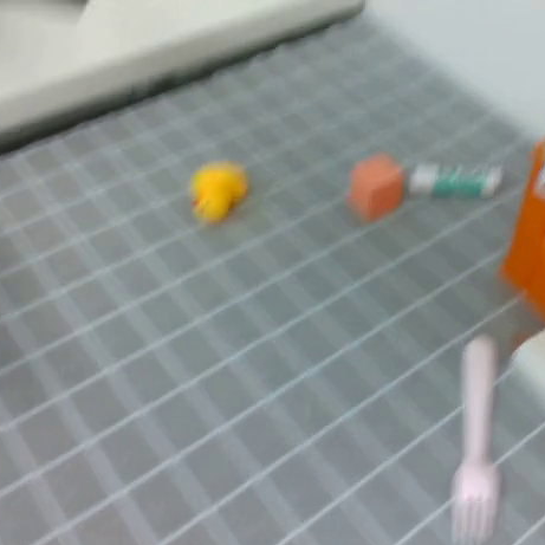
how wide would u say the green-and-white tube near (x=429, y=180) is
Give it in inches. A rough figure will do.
1 in.

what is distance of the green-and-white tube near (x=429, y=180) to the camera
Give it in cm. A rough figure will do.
69 cm.

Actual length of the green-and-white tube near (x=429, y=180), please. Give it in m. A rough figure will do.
0.09 m.

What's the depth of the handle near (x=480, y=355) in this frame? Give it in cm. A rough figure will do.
57 cm.

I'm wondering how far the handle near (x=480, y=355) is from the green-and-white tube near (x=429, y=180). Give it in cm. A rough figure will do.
20 cm.

